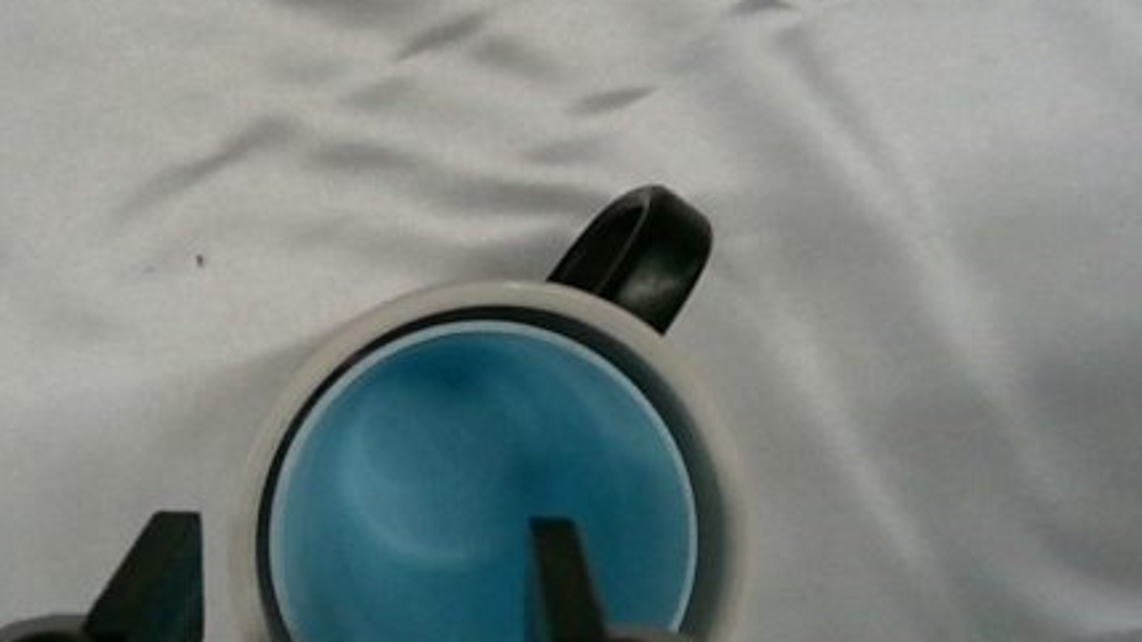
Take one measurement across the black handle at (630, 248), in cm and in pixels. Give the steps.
True size ~ 2.5 cm
Edges: (590, 225), (692, 283)
Size in the image = sqrt((692 - 590)**2 + (283 - 225)**2) = 117 px
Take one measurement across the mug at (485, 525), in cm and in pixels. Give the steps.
True size ~ 9.2 cm
Edges: (242, 638), (713, 421)
Size in the image = sqrt((713 - 242)**2 + (638 - 421)**2) = 519 px
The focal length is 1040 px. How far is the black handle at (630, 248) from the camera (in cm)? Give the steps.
Depth = focal length * true size / size in the image = 1040 * 2.5 / 117 = 22.2 cm
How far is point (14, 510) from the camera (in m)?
0.258
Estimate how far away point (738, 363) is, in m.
0.276
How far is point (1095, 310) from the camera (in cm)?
28.5
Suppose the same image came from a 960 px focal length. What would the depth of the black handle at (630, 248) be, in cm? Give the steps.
Depth = focal length * true size / size in the image = 960 * 2.5 / 117 = 20.5 cm
